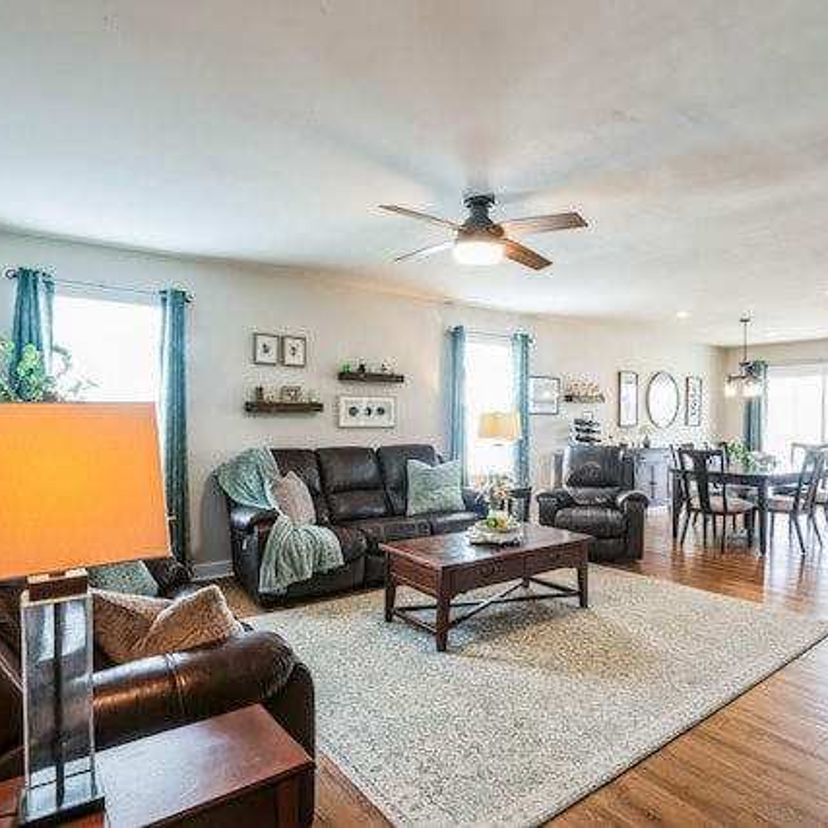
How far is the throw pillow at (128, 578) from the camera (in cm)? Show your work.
Edge pixels: (89, 582), (157, 582)
Physical span ≈ 30.8 cm
Apparent span = 157 − 89 = 68 px
Focal length ≈ 600 px
Depth = focal length × physical span ÷ apparent span = 600 × 30.8 ÷ 68 = 271.8 cm
